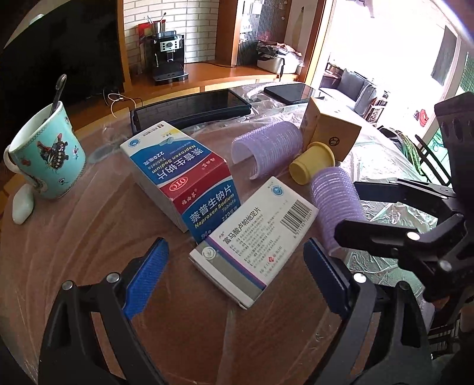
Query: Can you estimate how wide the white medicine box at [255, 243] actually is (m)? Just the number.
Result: 0.049
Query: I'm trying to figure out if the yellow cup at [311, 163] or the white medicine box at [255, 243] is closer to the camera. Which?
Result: white medicine box
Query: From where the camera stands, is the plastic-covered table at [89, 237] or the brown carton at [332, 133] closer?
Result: plastic-covered table
